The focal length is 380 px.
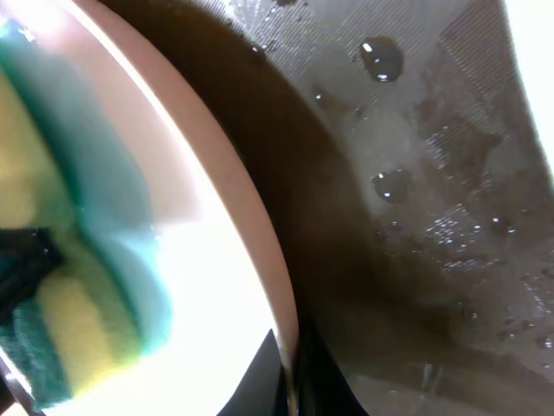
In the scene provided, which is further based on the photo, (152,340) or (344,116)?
(152,340)

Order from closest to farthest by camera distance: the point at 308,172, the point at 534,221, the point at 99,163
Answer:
the point at 534,221, the point at 308,172, the point at 99,163

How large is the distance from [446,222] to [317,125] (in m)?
0.031

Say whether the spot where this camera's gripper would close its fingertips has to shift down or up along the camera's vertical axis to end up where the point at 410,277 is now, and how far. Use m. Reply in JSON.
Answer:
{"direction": "up", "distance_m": 0.020}

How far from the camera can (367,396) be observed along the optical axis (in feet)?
0.309

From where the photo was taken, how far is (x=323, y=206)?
81 mm

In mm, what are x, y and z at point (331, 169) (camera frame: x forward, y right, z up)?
(77, 11, 8)

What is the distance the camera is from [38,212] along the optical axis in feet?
0.426

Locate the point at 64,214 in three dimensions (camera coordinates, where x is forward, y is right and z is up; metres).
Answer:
(0.132, -0.073, -0.002)

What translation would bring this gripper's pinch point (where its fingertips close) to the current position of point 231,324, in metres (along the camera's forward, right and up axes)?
(0.015, -0.017, 0.001)

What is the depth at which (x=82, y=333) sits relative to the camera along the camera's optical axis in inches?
5.35

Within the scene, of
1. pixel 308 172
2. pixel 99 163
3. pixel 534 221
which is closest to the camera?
pixel 534 221

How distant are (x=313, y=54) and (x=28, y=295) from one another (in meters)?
0.123

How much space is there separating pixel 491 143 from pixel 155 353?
12.5cm

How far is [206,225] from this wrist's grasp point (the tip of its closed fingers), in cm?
3.8

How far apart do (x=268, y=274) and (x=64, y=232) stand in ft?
0.286

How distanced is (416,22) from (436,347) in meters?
0.064

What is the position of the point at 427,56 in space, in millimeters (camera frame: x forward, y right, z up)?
(60, 25, 25)

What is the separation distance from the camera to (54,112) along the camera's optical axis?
0.118 metres

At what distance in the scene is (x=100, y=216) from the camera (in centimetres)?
12.6

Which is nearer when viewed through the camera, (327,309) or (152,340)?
(327,309)

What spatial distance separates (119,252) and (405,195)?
9.8cm

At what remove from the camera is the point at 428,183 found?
2.65 inches

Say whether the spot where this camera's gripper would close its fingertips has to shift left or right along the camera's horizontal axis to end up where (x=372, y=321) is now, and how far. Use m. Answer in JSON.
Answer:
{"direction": "right", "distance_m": 0.018}

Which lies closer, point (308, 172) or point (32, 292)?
point (308, 172)

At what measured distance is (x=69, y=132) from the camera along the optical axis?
0.386 ft

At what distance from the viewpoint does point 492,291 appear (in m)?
0.068
